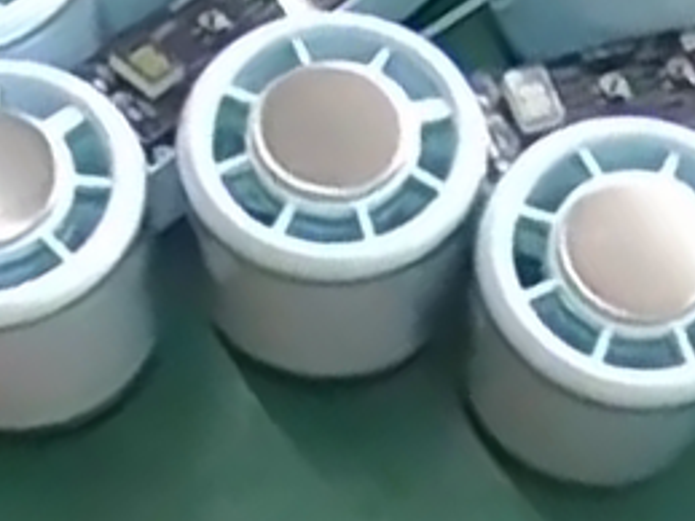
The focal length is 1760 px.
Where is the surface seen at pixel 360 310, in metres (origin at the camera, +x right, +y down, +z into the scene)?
(0.003, 0.010, 0.365)

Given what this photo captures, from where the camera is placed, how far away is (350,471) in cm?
37.6

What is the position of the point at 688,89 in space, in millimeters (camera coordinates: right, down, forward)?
(70, -35, 358)

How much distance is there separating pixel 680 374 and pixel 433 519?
3.01 inches

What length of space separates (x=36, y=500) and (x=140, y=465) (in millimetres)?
23

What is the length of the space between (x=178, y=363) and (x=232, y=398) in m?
0.01

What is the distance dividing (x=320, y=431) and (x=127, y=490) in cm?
4.3

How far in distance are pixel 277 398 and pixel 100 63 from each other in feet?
0.27

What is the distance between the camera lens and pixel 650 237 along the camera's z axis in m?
0.32

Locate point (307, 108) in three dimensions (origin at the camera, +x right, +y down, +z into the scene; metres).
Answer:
(-0.008, -0.029, 0.337)

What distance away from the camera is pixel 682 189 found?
1.076ft

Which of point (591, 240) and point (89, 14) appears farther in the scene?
point (89, 14)

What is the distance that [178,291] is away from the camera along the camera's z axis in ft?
1.26

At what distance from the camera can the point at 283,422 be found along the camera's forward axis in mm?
383

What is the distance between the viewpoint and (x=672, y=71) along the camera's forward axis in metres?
0.36

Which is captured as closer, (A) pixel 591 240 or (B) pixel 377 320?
(A) pixel 591 240

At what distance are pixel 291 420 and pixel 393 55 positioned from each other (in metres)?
0.09

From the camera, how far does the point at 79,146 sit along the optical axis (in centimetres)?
35.1

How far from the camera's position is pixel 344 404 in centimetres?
38.1

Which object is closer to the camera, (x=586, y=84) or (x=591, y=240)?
(x=591, y=240)

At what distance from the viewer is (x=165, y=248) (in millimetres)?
384
